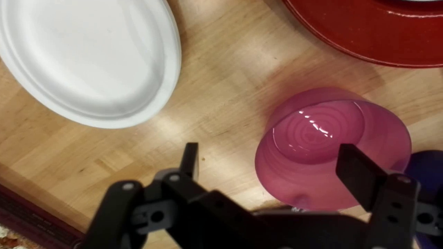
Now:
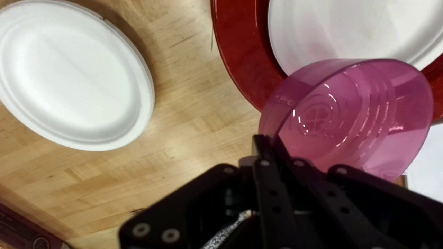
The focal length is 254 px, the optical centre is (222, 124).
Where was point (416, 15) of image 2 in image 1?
out of view
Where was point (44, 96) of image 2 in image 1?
[59, 66]
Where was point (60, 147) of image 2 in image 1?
[85, 132]
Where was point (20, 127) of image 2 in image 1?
[43, 113]
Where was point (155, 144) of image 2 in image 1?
[189, 116]
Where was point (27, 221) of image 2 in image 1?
[66, 225]
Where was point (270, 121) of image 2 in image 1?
moved
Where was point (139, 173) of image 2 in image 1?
[174, 156]
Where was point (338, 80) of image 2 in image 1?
out of view
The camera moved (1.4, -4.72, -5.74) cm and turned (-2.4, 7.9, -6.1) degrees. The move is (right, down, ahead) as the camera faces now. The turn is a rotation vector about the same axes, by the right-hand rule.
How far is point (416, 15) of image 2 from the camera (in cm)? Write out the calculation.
Same point in image 1: out of view, so can't triangulate
Depth by eye ≈ 20.1 cm
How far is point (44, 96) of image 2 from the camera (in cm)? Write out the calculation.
Same point in image 1: (59, 66)
Lens distortion: small
Without the rotation = (59, 66) rotated by (2.4, -7.9, 6.1) degrees = (11, 27)
Parallax in y = 27 - 96 = -69 px
Pixels from centre = 27 - 124 = -97 px
Depth = (focal length * move down - pixels from centre * move ahead) / parallax = (254 * (-4.72) - (-97) * (-5.74)) / (-69) = (-1198.88 - 556.78) / (-69) = -1755.66 / (-69) = 25.4 cm
